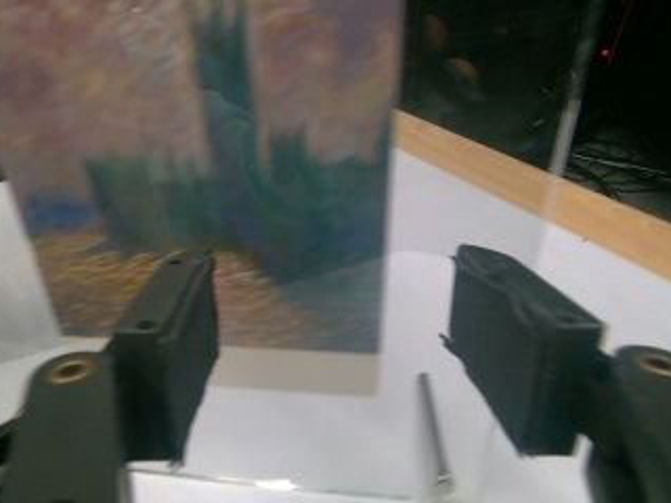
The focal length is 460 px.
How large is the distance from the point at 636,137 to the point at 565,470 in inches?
67.80

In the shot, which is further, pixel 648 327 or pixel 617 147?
pixel 617 147

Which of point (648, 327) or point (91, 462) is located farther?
point (648, 327)

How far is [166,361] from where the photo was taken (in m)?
0.073

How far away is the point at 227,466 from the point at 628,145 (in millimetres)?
1836

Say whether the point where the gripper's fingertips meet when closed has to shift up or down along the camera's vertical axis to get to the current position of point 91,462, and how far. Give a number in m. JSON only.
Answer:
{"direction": "down", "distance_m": 0.018}

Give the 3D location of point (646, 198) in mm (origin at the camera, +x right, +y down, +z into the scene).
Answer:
(955, -165, 1487)

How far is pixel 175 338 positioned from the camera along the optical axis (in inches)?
2.93

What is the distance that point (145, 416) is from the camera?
0.075 m

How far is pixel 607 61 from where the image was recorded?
1.636 m

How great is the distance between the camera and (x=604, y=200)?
16.81 inches

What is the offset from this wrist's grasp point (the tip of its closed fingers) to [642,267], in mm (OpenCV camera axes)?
(211, 4, 218)

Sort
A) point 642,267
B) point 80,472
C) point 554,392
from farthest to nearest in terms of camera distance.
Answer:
1. point 642,267
2. point 554,392
3. point 80,472

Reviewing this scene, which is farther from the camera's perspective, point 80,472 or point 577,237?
point 577,237

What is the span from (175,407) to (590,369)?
0.219ft

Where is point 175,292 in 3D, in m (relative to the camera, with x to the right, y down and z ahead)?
(-0.031, 0.008, 0.085)

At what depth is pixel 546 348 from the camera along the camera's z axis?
2.88 inches

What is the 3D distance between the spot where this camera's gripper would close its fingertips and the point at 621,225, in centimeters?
37.2

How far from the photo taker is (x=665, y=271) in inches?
13.97

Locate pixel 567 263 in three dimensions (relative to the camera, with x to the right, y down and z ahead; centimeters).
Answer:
(16.1, 0.8, 33.4)

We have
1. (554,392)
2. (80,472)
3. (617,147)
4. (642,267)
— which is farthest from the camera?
(617,147)

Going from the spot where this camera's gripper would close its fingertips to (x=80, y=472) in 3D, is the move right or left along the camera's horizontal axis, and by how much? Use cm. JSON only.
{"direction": "left", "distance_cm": 2.8}

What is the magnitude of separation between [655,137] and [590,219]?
1439 mm

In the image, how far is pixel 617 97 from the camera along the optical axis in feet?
5.383

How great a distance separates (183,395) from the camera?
0.264 ft

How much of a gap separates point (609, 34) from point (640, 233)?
1563 millimetres

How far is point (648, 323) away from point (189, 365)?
0.300m
